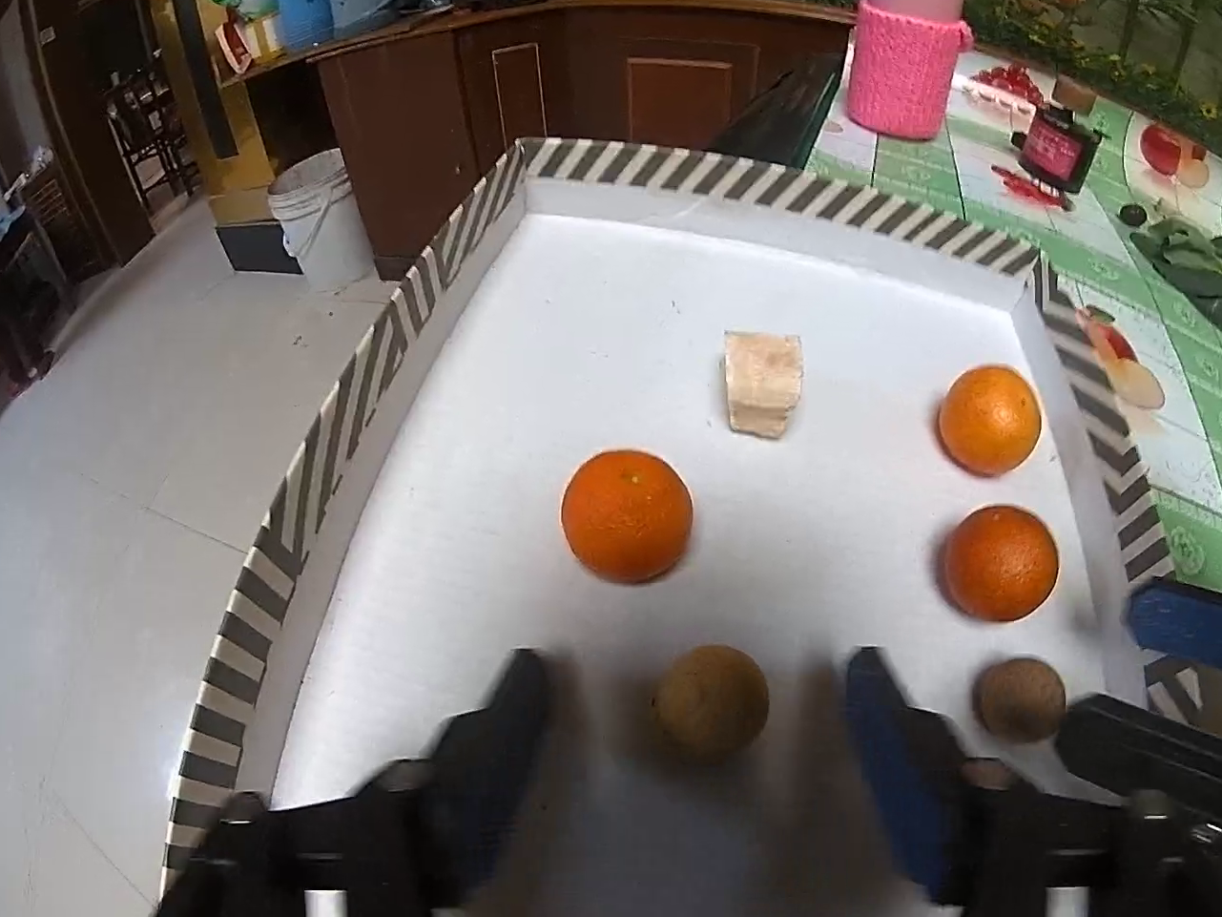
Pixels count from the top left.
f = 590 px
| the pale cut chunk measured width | 21mm. |
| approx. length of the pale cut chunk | 30mm. |
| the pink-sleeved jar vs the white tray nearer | The white tray. |
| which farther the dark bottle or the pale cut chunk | The dark bottle. |
